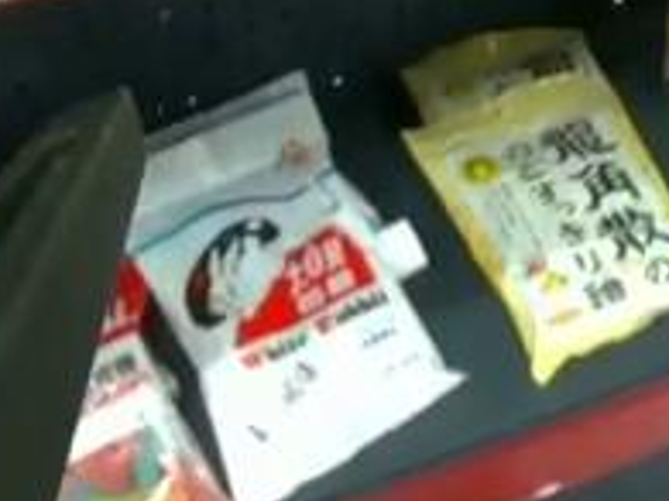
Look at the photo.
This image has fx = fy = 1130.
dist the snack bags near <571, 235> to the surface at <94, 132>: 55.9 cm.
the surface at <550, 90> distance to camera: 72.6 cm.
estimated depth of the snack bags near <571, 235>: 65.3 cm.
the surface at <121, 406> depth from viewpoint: 60.5 cm.
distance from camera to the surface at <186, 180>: 67.2 cm.
